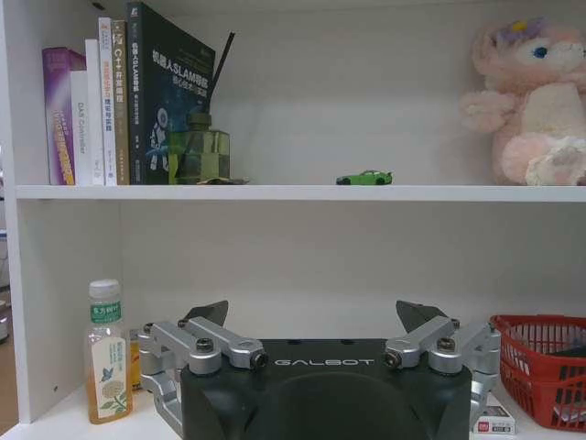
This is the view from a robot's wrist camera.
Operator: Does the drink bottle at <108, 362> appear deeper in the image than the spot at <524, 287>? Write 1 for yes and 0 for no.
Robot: 0
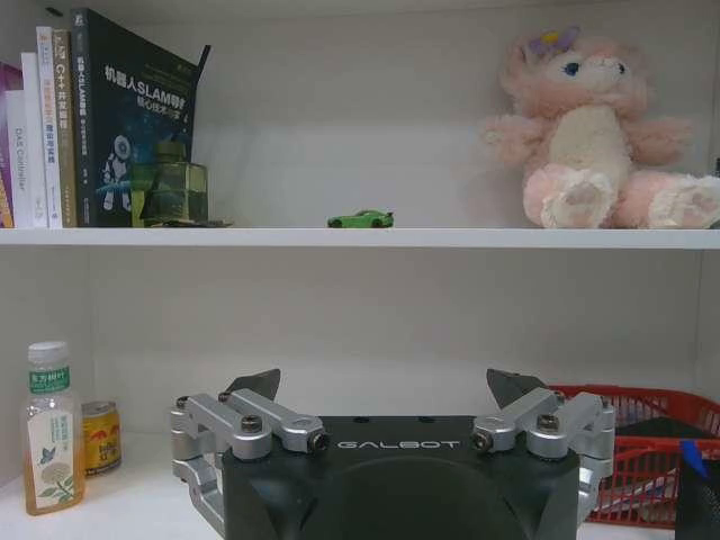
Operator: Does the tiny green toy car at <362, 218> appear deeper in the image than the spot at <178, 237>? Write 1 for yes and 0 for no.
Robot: 1
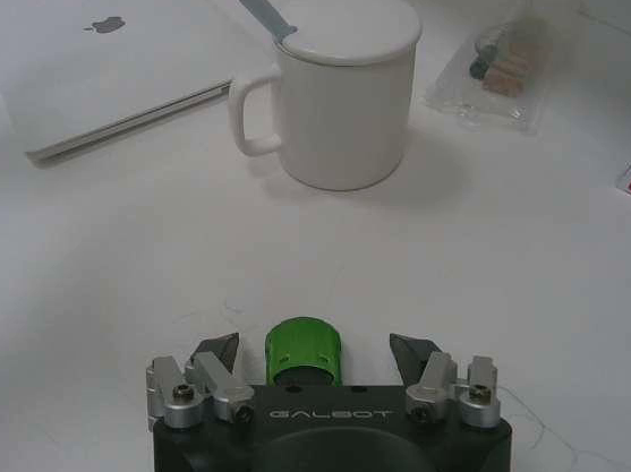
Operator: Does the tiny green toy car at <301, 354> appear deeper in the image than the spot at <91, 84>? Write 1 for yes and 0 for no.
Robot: 0
